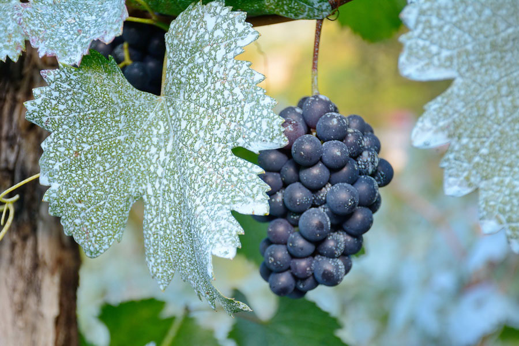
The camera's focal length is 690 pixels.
how far is the bunch of grapes at 319,196 from the dark purple grape at 316,109 in real life
Report lengths in centimetres. A rough figure will do. Answer: 4 cm
Need depth of the dark purple grape at 316,109 from the camera. Report lengths in centimetres. A rough figure will do. Answer: 32 cm
distance camera the grape stem at 316,56
Report lengths in centimetres. A rough figure will do. Answer: 34 cm
the spot at pixel 453,19 further from lens than the bunch of grapes at 319,196 Answer: no
Tell me the distance from the viewpoint to the spot at pixel 308,256. Report lengths in centimetres. A rough figure will do. Answer: 33 cm
does the camera sit more than 80 cm from the spot at pixel 4,294 Answer: no
Depth of the spot at pixel 515,18 from the viewer, in centimetres? A rough figure will do. Answer: 26 cm
